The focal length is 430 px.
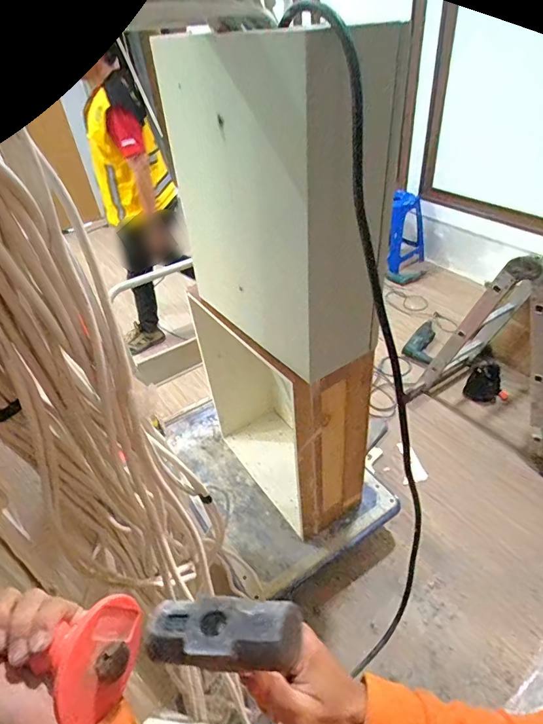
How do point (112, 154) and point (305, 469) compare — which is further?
point (112, 154)

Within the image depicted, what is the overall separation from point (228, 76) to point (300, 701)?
84.6 cm

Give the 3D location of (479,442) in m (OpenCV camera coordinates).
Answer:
(0.897, 0.345, 1.865)

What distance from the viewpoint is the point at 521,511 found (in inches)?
63.02

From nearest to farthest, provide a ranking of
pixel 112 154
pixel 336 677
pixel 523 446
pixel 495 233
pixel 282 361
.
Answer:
1. pixel 336 677
2. pixel 282 361
3. pixel 523 446
4. pixel 112 154
5. pixel 495 233

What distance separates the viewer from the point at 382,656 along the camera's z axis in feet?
4.257

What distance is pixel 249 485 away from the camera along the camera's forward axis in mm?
1592

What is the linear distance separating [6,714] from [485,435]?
195.2 centimetres

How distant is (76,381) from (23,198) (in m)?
0.195

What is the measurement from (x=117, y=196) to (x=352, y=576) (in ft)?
6.305

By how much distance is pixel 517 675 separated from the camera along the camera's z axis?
125.2 centimetres

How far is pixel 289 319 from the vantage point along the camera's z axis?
895 mm

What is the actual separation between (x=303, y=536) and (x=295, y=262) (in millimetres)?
947

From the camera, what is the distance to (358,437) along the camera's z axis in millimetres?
1269

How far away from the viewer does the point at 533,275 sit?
137.9cm

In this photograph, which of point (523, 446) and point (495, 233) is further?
point (495, 233)

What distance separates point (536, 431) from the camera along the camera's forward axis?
1.722m

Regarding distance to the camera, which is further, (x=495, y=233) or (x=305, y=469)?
(x=495, y=233)

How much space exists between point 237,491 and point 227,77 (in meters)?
1.277

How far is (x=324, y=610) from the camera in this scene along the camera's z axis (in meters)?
1.380

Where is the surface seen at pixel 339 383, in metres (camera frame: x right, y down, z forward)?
(0.164, 0.053, 1.048)

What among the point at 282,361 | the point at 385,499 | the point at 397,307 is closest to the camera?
the point at 282,361

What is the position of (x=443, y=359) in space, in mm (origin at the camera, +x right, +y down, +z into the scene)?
(831, -14, 2090)
